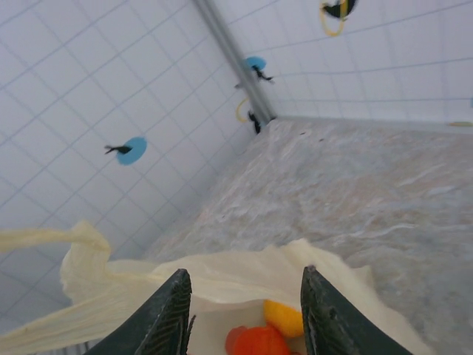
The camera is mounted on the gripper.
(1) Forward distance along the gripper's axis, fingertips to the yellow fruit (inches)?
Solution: approximately 6.7 inches
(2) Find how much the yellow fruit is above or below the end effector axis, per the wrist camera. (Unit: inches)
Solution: down by 9.1 inches
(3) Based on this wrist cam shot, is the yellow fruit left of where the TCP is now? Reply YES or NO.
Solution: NO
